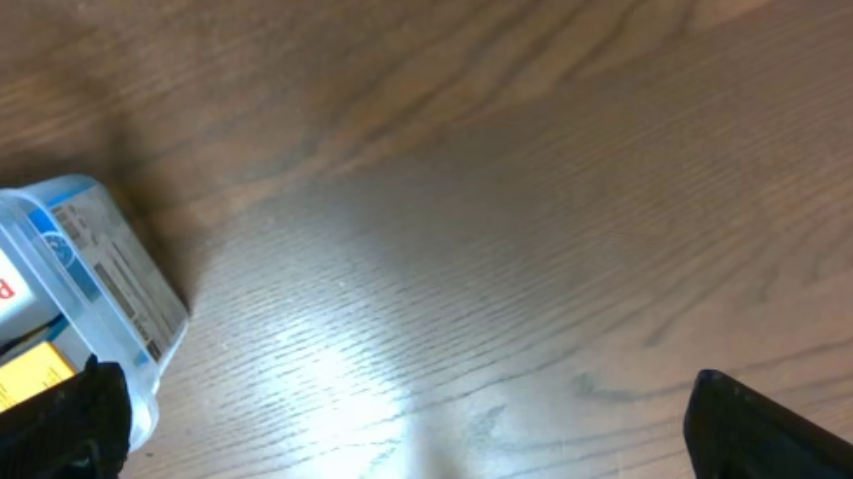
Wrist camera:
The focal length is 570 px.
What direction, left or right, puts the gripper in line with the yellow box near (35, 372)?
Left, I think.
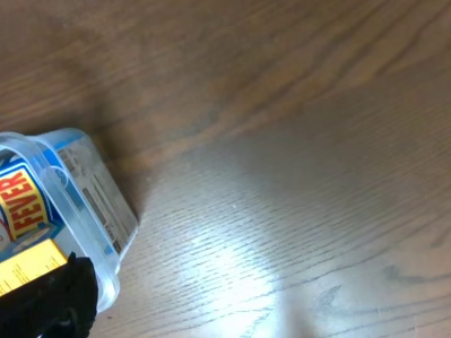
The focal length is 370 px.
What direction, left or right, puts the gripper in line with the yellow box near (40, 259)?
Left, I think.
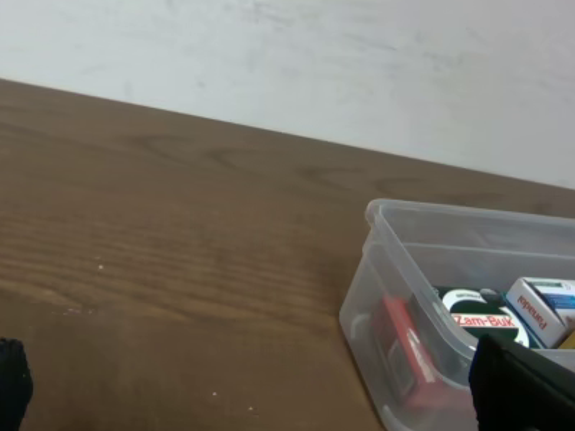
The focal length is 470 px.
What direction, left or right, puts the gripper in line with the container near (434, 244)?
Right, I think.
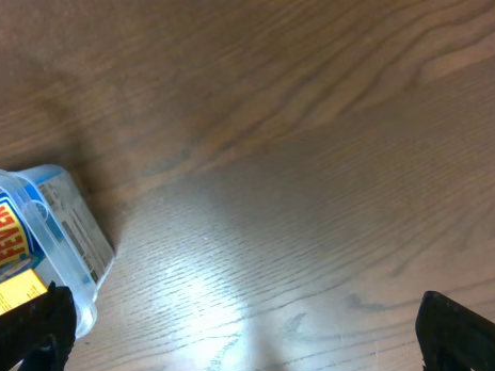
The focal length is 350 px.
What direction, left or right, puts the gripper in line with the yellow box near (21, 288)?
Left, I think.
